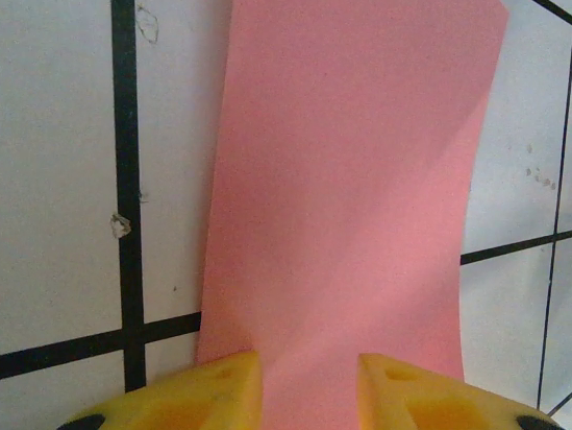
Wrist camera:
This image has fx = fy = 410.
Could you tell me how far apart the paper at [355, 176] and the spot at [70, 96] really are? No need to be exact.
3 in

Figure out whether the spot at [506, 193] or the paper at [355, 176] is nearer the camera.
The paper at [355, 176]

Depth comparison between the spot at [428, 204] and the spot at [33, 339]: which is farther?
The spot at [428, 204]

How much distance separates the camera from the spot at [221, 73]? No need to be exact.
3 in

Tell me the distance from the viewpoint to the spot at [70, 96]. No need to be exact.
3 in

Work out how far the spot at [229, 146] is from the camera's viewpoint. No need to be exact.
3 in

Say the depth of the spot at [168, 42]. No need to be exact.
3 in

